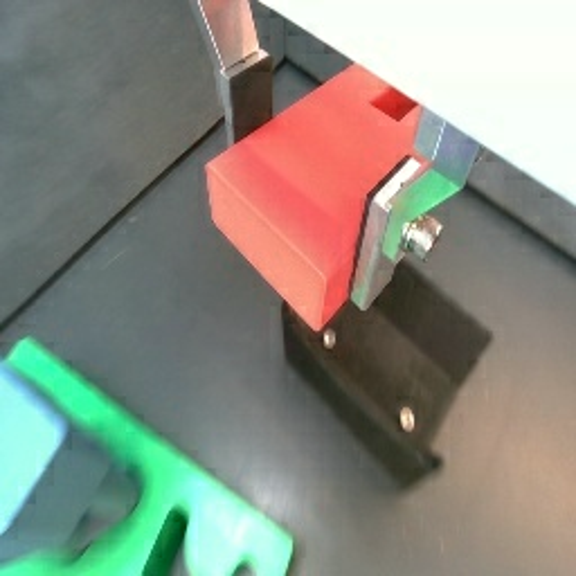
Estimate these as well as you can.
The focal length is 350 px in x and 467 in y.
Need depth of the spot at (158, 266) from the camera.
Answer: Roughly 34.4 centimeters.
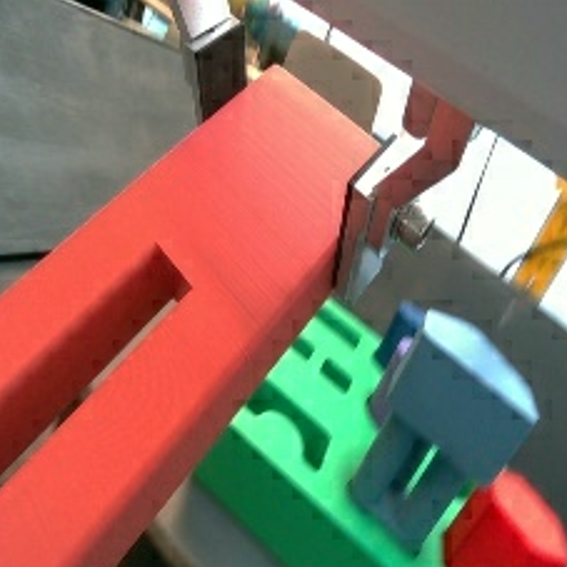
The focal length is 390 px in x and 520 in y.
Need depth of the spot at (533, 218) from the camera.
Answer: Roughly 230.6 centimeters.
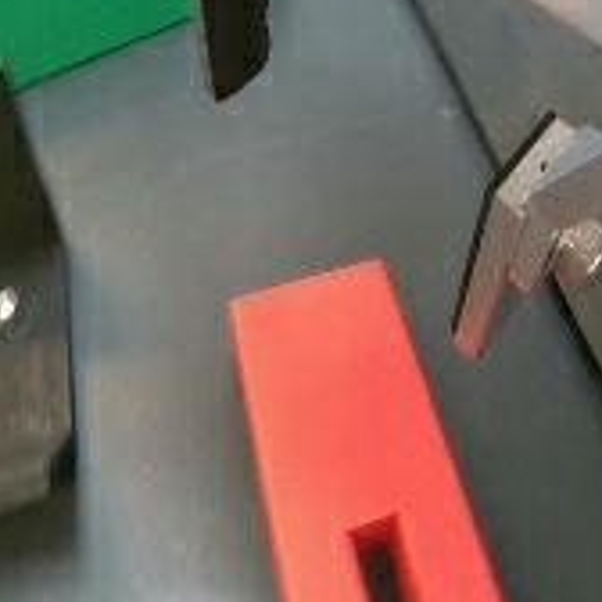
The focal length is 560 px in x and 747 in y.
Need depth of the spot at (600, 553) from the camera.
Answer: Roughly 19.8 centimeters.
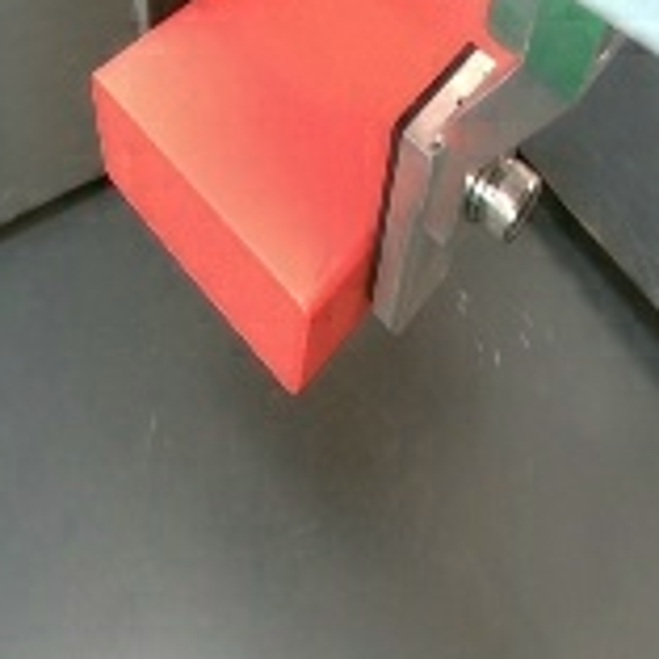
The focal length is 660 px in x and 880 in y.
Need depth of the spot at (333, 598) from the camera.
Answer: Roughly 20.9 centimeters.
